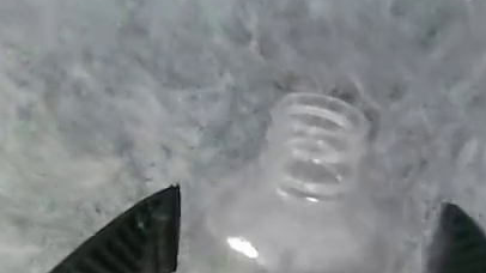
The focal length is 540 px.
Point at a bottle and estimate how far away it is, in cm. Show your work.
Pixel: (286, 271)
Edge pixels: (192, 244), (385, 271)
Size in pixels = √((385 − 192)² + (271 − 244)²) = 195 px
Actual size ≈ 5.3 cm
Depth = focal length × actual size / size in pixels = 540 × 5.3 / 195 = 14.7 cm
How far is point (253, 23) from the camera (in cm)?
12.2
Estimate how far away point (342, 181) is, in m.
0.134
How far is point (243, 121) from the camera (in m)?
0.132
